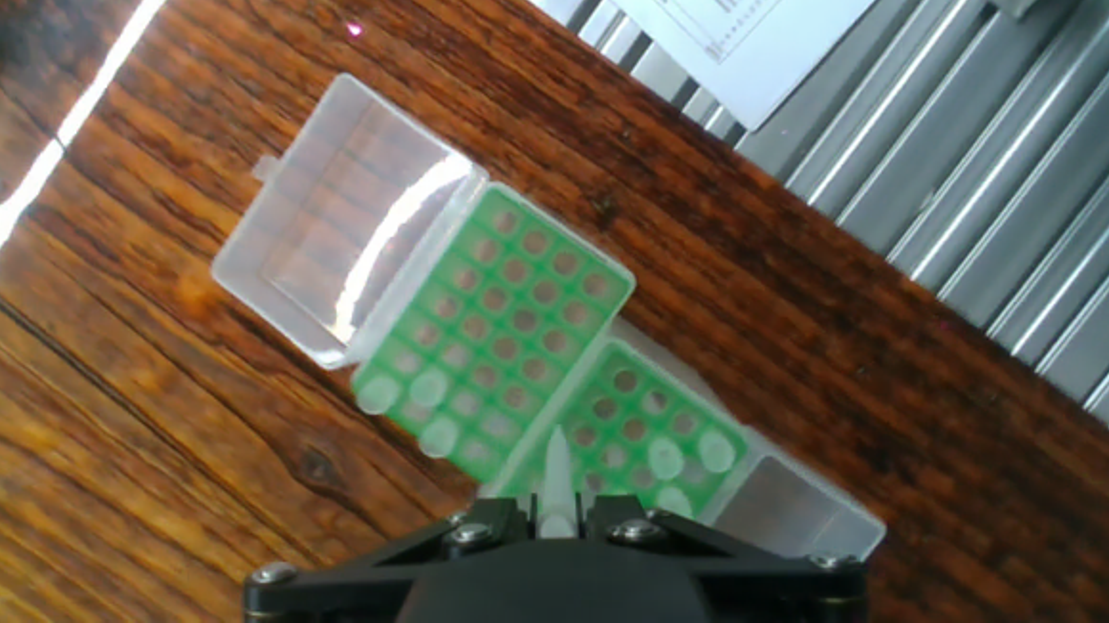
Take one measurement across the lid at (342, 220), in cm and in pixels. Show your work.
Actual span ≈ 14.0 cm
Edges: (270, 322), (413, 121)
Apparent span = sqrt((413 - 270)^2 + (322 - 121)^2) = 247 px
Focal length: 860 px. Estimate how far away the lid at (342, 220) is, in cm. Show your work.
Depth = focal length * actual span / apparent span = 860 * 14.0 / 247 = 48.7 cm
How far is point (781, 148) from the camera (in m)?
0.536
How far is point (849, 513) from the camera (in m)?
0.479
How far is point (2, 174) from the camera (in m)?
0.546
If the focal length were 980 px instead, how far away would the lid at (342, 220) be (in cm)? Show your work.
Depth = focal length * actual span / apparent span = 980 * 14.0 / 247 = 55.5 cm
